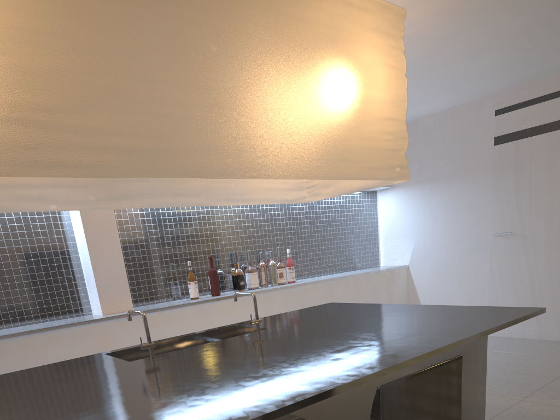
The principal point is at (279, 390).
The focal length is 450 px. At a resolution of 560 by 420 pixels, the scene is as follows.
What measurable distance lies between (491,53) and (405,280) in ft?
4.29

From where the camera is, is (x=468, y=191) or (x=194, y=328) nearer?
(x=194, y=328)

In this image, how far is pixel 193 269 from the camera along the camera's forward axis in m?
2.17

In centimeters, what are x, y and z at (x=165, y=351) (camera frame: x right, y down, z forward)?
(-35, -12, 138)

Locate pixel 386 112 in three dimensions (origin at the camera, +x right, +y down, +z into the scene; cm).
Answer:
(29, -74, 121)

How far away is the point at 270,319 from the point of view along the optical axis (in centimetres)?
156

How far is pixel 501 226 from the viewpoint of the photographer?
238 centimetres

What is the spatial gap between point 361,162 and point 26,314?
137cm

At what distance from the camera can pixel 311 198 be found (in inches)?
63.7

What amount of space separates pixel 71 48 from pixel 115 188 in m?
0.50

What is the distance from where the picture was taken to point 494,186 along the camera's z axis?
2.35 metres

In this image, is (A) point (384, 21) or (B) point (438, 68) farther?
(B) point (438, 68)

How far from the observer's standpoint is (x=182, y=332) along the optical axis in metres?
1.96

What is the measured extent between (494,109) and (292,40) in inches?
69.8

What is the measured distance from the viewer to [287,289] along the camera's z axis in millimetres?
2294

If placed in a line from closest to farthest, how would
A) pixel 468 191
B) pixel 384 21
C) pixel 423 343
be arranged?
pixel 423 343 → pixel 384 21 → pixel 468 191

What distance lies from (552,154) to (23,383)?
2427mm

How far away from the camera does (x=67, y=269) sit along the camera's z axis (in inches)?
71.7

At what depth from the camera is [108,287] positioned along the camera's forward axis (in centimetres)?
181

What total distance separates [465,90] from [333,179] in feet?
5.10

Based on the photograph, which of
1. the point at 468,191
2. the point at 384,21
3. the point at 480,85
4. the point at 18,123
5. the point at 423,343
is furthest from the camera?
the point at 468,191

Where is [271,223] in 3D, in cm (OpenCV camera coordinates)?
(-5, -90, 241)

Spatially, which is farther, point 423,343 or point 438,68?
point 438,68
